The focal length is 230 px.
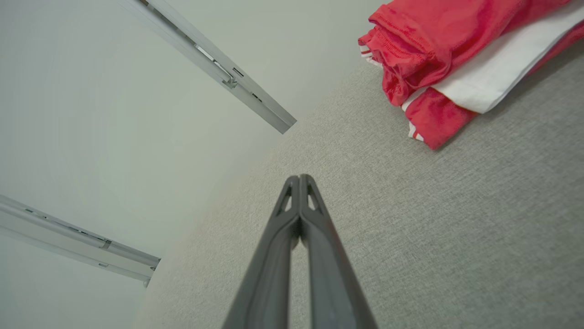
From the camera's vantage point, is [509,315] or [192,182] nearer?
[509,315]

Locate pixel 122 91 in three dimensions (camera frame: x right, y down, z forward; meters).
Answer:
(-0.515, -0.219, 0.675)

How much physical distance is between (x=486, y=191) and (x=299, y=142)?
0.836 feet

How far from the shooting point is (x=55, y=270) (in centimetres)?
84.7

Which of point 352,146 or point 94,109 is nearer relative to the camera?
point 352,146

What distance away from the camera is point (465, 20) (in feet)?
0.51

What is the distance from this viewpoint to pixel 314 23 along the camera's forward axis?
598mm

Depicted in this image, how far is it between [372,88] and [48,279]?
1291 millimetres

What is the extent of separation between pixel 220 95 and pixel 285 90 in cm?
20.5

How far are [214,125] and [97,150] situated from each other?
44.0cm

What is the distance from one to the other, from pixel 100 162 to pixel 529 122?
1.09 metres

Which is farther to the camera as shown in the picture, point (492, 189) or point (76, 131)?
point (76, 131)

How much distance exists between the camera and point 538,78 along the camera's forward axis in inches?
6.02

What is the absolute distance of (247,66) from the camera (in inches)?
25.72

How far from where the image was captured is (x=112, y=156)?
804 mm

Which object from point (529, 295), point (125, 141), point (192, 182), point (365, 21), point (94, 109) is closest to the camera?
point (529, 295)

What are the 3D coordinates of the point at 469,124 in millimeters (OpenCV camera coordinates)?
(139, -30, 172)

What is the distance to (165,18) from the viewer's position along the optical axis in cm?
57.9

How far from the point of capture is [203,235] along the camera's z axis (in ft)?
1.47

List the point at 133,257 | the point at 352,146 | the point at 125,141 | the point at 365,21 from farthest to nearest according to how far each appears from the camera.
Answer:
1. the point at 133,257
2. the point at 125,141
3. the point at 365,21
4. the point at 352,146

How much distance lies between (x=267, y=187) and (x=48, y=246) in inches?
45.00

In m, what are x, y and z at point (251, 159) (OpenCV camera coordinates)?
(-0.150, -0.013, 0.845)

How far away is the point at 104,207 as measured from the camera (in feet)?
3.06
